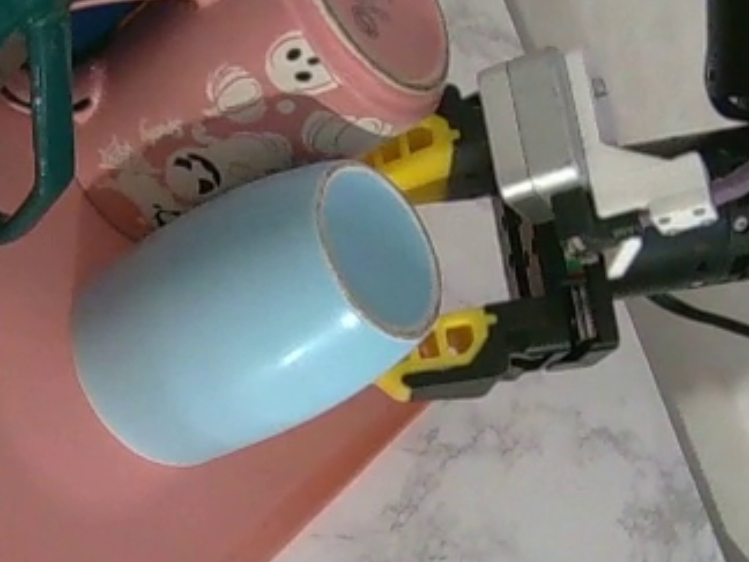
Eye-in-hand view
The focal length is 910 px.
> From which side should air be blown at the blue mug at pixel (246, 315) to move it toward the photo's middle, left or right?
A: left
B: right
A: left
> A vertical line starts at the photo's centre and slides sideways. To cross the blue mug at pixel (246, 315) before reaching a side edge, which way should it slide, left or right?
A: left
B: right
A: left
